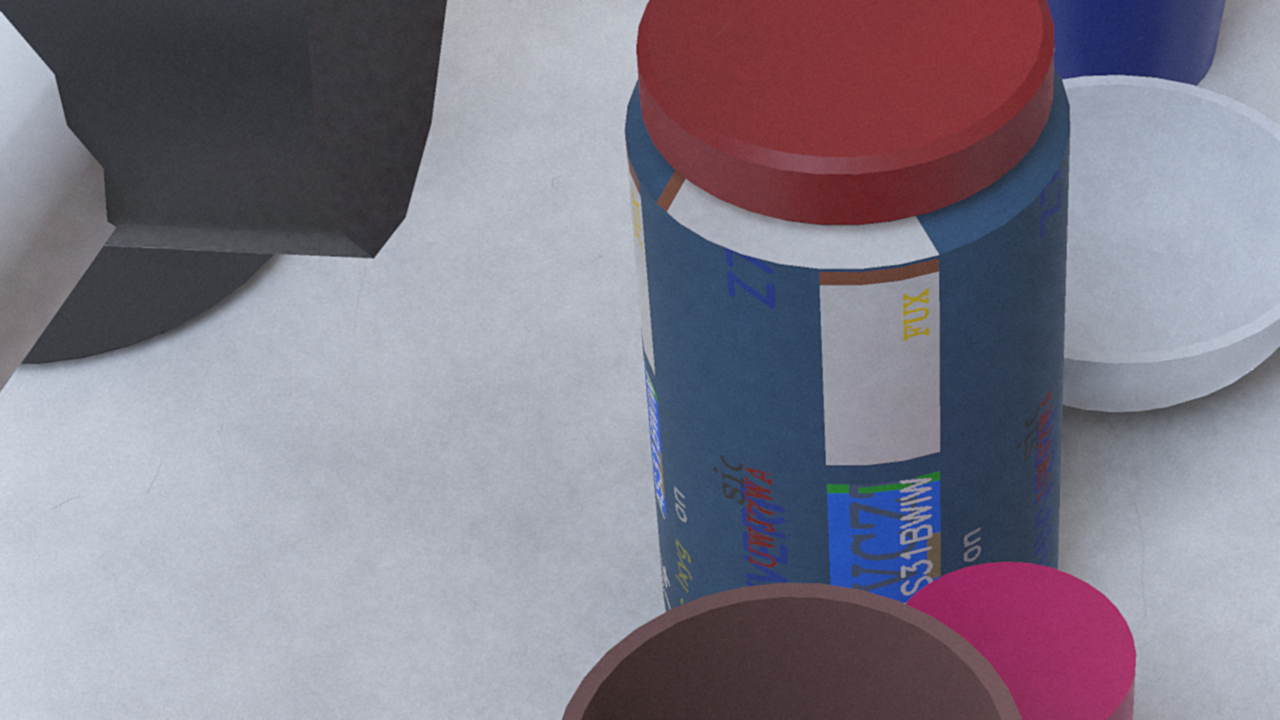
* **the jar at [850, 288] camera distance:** 602 mm.
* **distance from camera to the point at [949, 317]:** 611 mm.
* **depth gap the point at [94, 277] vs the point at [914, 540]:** 114 mm.
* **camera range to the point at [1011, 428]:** 640 mm.
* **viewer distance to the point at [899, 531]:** 643 mm.
